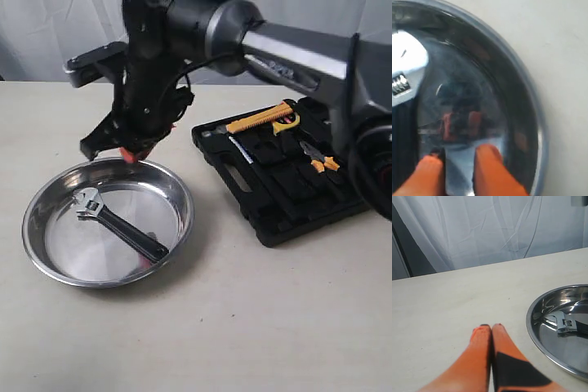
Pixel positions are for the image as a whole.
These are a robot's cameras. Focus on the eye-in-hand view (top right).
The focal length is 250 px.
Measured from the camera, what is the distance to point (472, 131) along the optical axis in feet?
0.690

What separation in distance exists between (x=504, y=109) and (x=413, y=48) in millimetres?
88

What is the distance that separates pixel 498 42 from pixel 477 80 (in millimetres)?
36

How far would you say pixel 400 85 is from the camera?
20.0cm

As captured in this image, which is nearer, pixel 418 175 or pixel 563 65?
pixel 418 175

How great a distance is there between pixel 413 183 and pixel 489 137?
0.132 metres

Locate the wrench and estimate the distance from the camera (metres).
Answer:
(401, 87), 0.200 metres

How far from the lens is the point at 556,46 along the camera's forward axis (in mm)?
214

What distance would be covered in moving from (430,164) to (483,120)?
4.59 inches

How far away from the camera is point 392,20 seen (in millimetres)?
192

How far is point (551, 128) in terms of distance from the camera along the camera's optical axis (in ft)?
0.712

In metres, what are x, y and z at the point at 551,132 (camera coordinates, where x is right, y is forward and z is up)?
(0.050, 0.217, -0.028)

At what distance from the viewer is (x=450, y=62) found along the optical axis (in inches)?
8.12

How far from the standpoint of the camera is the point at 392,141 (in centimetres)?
20.4

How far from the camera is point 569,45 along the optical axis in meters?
0.215

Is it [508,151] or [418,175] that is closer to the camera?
[418,175]

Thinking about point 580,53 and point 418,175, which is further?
point 580,53

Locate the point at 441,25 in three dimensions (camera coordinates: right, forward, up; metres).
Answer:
(-0.037, 0.194, 0.056)
